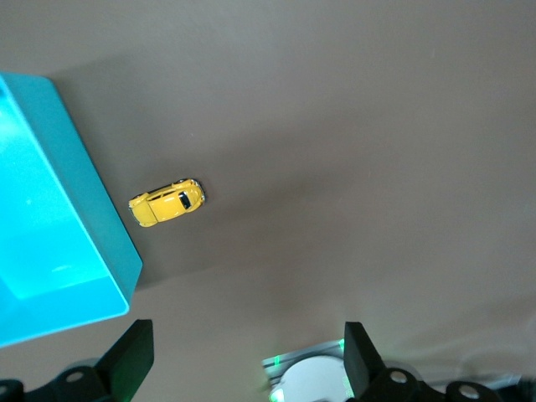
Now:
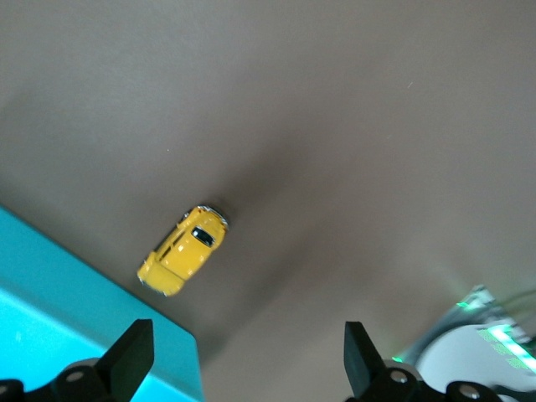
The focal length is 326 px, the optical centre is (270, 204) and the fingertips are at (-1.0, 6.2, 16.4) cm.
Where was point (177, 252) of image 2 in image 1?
[163, 201]
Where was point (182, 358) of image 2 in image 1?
[130, 274]
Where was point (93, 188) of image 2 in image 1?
[132, 133]
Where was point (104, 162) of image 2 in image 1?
[148, 120]
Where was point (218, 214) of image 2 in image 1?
[201, 191]
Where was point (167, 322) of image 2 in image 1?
[130, 244]
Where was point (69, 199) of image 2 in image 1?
[112, 132]
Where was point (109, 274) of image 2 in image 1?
[110, 191]
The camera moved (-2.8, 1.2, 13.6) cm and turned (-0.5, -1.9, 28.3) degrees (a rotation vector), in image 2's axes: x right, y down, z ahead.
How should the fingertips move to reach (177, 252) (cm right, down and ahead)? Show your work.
In image 1: (163, 201)
Lens distortion: small
Without the rotation = (163, 201) rotated by (0.5, 1.9, -28.3) degrees = (185, 246)
Shift in x = 185 - 177 = 8 px, too small to triangulate
Depth ≈ 32.3 cm
Right of the camera = (x - centre x) · depth / focal length = (177 - 270) · 32.3 / 326 = -9.2 cm
Down from the camera = (y - centre y) · depth / focal length = (252 - 204) · 32.3 / 326 = 4.8 cm
Offset = (right, down, depth) - fingertips = (-9.2, 4.8, 32.3) - (-1.0, 6.2, 16.4) = (-8.2, -1.4, 15.9) cm
Would the fingertips close on that exact spot? no
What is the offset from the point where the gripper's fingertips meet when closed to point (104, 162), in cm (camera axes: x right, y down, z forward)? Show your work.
In image 1: (148, 120)
Lens distortion: small
Without the rotation = (148, 120) rotated by (0.5, 1.9, -28.3) degrees = (134, 183)
Shift in x = 134 - 104 = 30 px
Pixels from centre = 134 - 270 = -136 px
Depth = (focal length · move right - pixels from centre · move ahead) / shift = (326 · (-2.8) - (-136) · 13.6) / 30 = (-912.8 - (-1849.6)) / 30 = 936.8 / 30 = 31.2 cm
Right of the camera ≈ -16.1 cm
Down from the camera ≈ -4.1 cm
Offset = (right, down, depth) - fingertips = (-16.1, -4.1, 31.2) - (-1.0, 6.2, 16.4) = (-15.1, -10.3, 14.8) cm
Would the fingertips close on that exact spot? no
